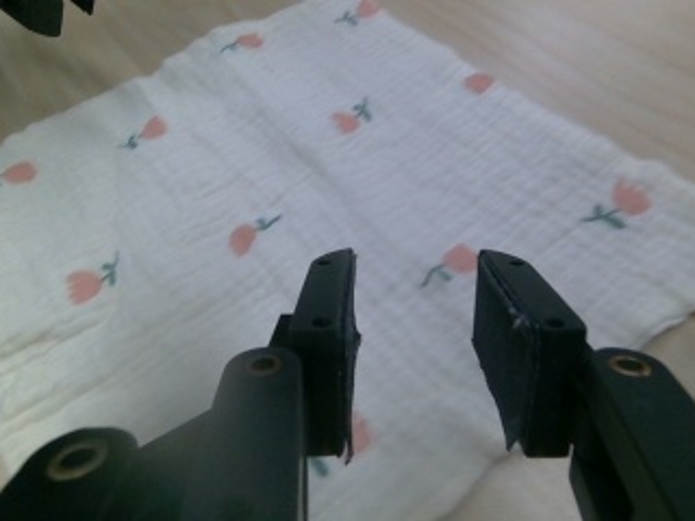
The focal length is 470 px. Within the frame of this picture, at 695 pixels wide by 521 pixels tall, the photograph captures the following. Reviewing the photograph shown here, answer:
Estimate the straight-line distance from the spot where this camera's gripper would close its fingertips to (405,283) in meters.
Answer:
0.076

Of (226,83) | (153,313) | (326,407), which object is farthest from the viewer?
(226,83)

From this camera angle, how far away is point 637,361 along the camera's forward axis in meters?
0.067

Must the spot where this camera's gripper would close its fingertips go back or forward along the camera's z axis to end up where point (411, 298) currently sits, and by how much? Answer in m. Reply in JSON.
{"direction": "forward", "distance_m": 0.071}

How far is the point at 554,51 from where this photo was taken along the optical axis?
24.4 centimetres

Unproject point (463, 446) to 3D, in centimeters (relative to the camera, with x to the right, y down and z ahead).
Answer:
(3.8, 6.1, 15.3)

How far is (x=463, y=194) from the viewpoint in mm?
205

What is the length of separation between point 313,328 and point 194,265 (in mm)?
146

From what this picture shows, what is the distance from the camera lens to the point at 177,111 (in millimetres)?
265

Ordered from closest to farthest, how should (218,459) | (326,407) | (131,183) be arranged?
(218,459) < (326,407) < (131,183)

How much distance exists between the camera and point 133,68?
0.962 ft

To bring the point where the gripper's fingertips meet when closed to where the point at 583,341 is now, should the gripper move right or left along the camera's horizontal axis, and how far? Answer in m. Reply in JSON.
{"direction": "right", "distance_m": 0.021}

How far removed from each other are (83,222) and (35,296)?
0.131 ft

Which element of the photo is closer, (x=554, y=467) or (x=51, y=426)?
(x=554, y=467)

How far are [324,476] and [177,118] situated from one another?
0.202 metres

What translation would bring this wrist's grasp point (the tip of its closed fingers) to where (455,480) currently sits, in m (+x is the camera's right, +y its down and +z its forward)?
(0.019, 0.064, 0.036)

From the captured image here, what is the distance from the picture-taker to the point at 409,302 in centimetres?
18.3

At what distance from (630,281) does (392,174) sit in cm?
10.9

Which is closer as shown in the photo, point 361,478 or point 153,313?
point 361,478

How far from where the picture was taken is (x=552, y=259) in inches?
7.17

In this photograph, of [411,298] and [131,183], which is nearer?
[411,298]

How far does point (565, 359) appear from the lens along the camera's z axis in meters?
0.071

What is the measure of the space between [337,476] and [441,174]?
132mm

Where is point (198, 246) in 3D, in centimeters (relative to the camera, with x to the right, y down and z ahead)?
(-6.5, -0.6, 21.3)

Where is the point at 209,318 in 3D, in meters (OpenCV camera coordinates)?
(-0.055, 0.023, 0.193)

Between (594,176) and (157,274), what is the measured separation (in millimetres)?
194

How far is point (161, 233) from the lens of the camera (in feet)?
0.725
